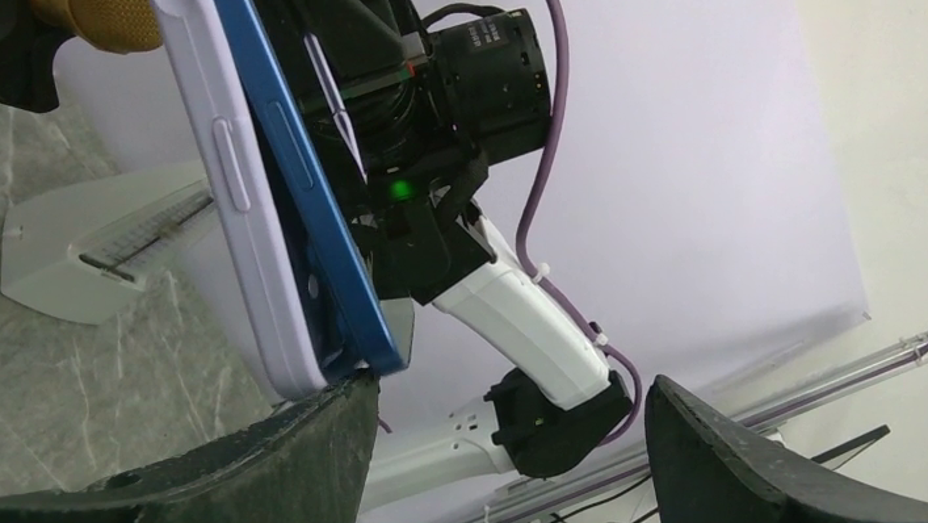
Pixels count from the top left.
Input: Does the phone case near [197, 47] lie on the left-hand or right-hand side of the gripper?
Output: From what I can see, left.
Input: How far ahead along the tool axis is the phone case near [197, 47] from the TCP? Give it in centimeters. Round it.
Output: 2 cm in the pointing direction.
